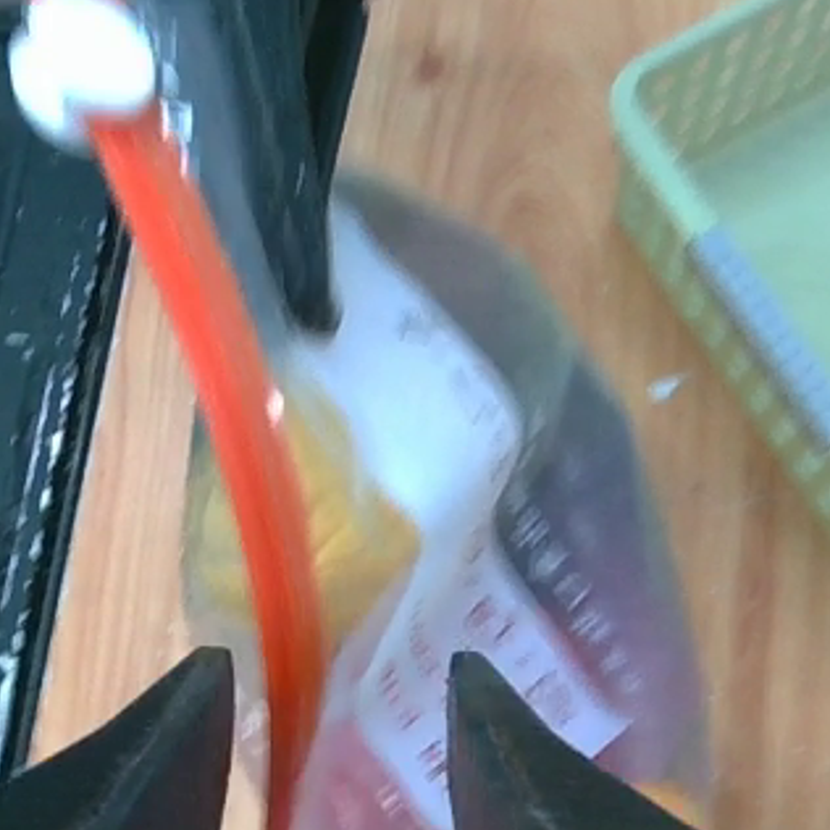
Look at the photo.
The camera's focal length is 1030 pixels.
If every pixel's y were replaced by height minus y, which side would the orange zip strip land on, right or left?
Left.
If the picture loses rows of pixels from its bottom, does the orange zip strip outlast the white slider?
No.
